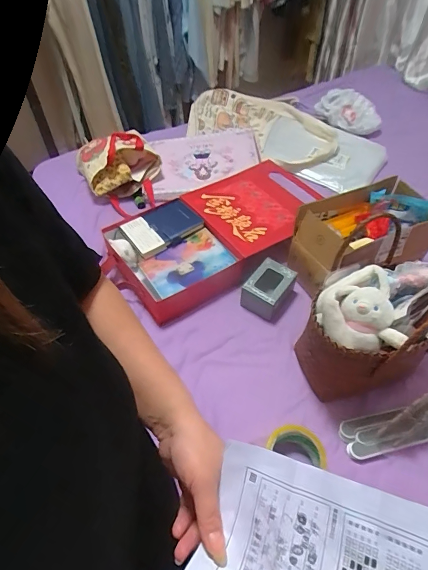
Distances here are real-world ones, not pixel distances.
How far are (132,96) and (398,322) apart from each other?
5.576 feet

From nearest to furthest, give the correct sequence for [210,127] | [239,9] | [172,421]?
[172,421], [210,127], [239,9]

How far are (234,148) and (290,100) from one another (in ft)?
1.77

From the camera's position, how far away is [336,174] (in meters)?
1.21

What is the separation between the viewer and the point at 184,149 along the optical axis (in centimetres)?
126.1

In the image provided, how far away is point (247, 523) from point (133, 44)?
6.397ft

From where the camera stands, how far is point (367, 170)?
3.833 feet

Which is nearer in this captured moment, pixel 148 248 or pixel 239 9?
pixel 148 248

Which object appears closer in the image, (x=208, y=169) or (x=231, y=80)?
(x=208, y=169)

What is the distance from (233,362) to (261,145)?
2.766 ft

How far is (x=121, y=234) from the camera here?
3.047 ft

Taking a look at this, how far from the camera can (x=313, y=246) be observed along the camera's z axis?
0.81 m

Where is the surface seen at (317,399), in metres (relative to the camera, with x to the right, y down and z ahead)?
(0.202, 0.223, 0.720)

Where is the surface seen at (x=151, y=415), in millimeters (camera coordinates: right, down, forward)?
(-63, 132, 372)

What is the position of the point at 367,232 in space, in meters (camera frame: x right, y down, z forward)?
(0.353, -0.122, 0.850)

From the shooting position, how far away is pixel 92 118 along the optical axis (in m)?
1.82

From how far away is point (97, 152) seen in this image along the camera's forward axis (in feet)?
3.52

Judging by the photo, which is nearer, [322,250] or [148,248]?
[322,250]

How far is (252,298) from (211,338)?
12.9 cm

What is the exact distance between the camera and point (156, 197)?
110.8cm

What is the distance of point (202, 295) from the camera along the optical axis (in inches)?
32.86

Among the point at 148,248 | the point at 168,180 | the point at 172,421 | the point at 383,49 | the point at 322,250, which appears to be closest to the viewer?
the point at 172,421

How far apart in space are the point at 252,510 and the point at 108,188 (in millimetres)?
927
